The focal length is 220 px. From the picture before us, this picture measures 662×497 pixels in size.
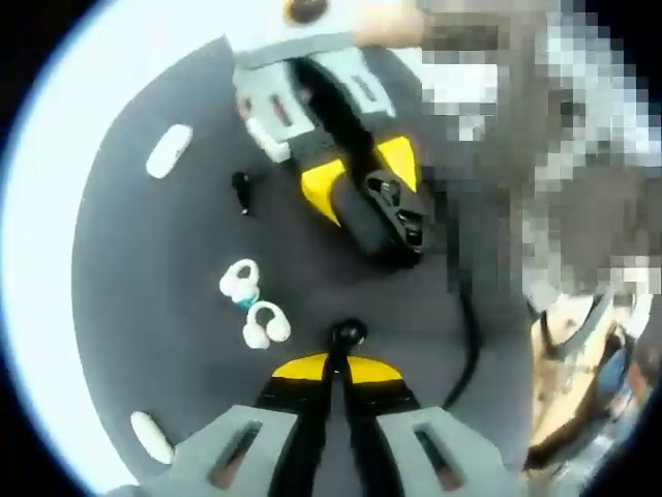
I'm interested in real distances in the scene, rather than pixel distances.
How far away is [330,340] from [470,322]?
0.088 metres

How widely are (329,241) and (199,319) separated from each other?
111 millimetres

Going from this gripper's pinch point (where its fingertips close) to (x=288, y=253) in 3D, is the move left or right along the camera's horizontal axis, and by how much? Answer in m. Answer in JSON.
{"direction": "left", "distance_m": 0.029}

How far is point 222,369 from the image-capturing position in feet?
0.404

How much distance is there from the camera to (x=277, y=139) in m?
0.100

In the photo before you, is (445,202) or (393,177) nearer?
(393,177)

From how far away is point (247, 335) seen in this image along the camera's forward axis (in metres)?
0.110

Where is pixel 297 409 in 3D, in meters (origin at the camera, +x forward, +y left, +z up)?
(0.057, 0.013, -0.050)

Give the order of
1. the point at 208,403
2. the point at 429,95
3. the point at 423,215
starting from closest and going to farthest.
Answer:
the point at 423,215 < the point at 208,403 < the point at 429,95

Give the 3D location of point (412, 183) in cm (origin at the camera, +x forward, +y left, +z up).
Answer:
(11.4, -4.1, 4.0)

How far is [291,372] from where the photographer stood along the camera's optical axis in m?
0.085

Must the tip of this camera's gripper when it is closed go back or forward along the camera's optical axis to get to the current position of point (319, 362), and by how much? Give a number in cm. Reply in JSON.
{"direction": "back", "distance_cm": 2.3}

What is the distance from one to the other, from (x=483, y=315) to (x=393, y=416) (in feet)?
0.327

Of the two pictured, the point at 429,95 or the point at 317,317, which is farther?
the point at 429,95

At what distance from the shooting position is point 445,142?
0.140m

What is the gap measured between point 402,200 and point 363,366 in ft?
0.269

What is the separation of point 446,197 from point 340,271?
0.087 meters

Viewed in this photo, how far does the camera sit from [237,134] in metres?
0.159

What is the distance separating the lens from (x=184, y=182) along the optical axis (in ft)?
0.511

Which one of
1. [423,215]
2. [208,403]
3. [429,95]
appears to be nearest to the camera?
[423,215]

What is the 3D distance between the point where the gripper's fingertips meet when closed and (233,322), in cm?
6.8

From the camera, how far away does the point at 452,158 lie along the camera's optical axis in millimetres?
137

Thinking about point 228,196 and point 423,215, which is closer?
point 423,215

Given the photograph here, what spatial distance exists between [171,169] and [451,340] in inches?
11.10

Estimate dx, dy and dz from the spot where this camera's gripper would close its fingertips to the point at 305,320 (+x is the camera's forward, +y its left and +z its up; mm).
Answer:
(0, 17, 12)

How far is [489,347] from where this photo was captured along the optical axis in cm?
11.0

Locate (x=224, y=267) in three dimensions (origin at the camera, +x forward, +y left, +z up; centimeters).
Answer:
(13.6, 7.8, -0.9)
